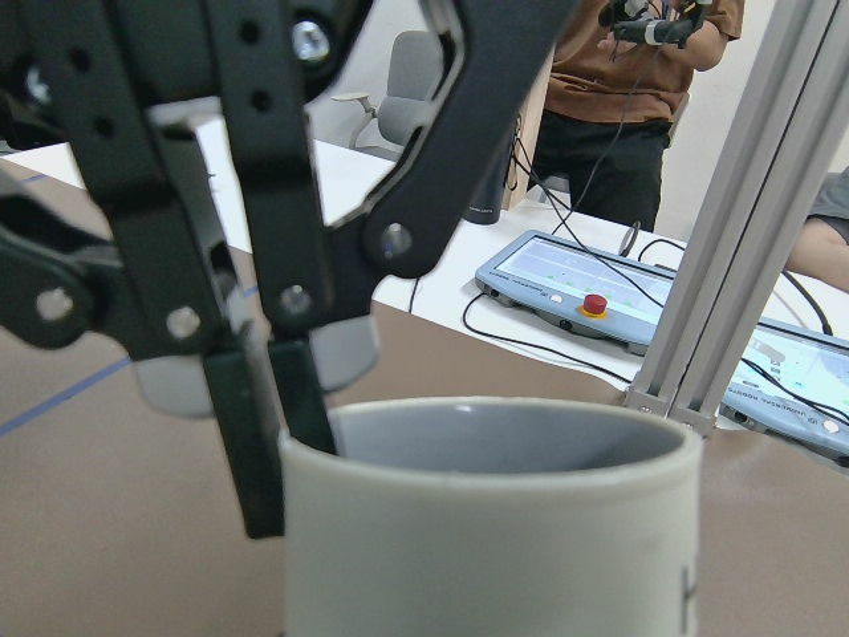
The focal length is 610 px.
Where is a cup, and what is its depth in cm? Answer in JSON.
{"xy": [460, 516], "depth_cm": 8.4}
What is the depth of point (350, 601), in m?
0.091
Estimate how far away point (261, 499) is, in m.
0.108
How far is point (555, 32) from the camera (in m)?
0.095
